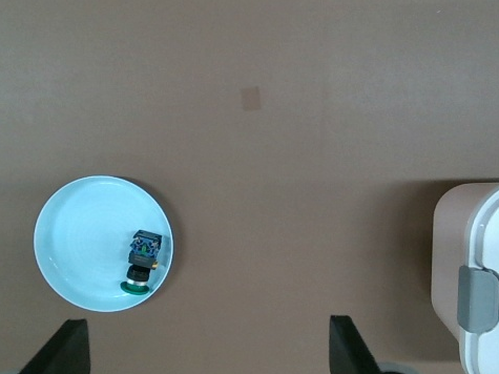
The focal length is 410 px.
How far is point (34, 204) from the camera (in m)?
0.549
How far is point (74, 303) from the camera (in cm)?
54.1
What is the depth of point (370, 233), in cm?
54.6
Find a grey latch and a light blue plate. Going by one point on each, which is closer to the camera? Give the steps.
Grey latch: pixel (478, 284), depth ≈ 39.3 cm
Light blue plate: pixel (88, 223), depth ≈ 54.8 cm
Compare the depths: 39.3 < 54.8
Closer to the camera: grey latch
